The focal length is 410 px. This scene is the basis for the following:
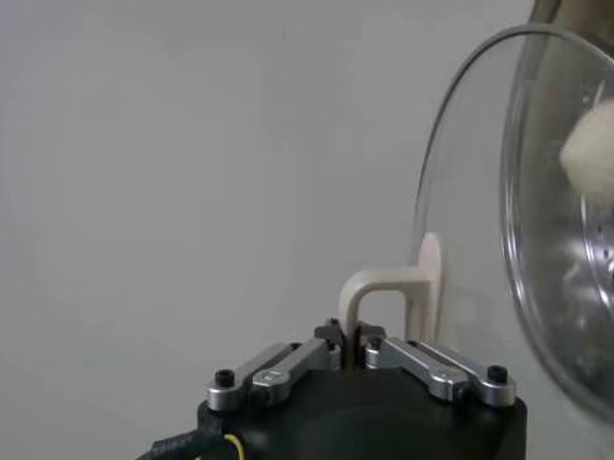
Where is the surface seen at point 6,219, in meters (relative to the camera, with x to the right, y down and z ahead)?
(-0.437, -0.015, 0.615)

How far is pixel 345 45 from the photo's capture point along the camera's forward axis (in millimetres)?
530

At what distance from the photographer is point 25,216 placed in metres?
0.612

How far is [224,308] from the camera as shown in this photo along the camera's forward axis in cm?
59.5

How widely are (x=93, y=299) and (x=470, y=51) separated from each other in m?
0.625

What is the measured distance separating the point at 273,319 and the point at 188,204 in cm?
20.1

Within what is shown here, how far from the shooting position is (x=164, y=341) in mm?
610

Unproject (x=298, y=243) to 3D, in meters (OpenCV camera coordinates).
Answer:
(-0.012, 0.018, 0.569)

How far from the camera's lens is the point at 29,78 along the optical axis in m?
0.589

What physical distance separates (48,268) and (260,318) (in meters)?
0.323

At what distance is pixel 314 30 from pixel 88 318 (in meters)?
0.520

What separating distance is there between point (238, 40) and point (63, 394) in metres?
0.585

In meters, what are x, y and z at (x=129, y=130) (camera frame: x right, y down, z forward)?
(-0.245, -0.137, 0.580)

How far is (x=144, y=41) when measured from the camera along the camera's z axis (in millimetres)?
564

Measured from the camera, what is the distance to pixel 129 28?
1.853 feet

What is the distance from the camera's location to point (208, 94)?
0.560 meters

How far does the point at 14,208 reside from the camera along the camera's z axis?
612 millimetres

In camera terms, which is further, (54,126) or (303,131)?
(54,126)

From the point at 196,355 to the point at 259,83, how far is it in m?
0.397

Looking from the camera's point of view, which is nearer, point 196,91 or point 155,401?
point 196,91

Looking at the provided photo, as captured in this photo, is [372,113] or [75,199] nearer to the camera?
[372,113]
